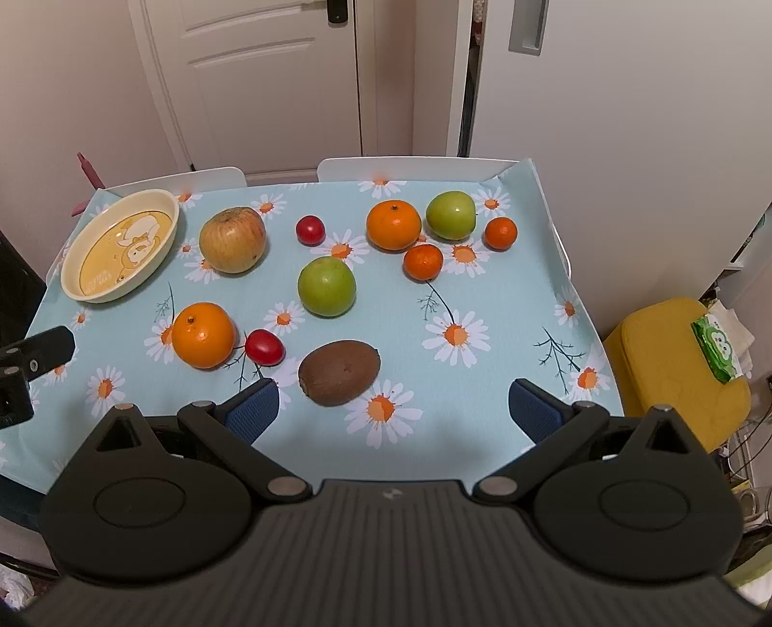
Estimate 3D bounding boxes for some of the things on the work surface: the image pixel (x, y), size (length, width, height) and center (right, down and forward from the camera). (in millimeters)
brown kiwi: [334, 374], [65, 44, 38], [-36, 52, 288] mm
orange fruit: [203, 335], [56, 50, 49], [-162, 27, 300] mm
red cherry tomato: [263, 347], [34, 27, 26], [-106, 35, 308] mm
green fruit: [326, 286], [49, 41, 46], [-53, -19, 330] mm
orange fruit: [425, 262], [35, 26, 30], [37, -47, 357] mm
orange fruit: [392, 224], [51, 47, 42], [8, -90, 378] mm
green fruit: [451, 215], [52, 38, 47], [70, -102, 382] mm
orange fruit: [500, 232], [36, 25, 30], [126, -85, 381] mm
red cherry tomato: [310, 230], [31, 24, 23], [-84, -88, 389] mm

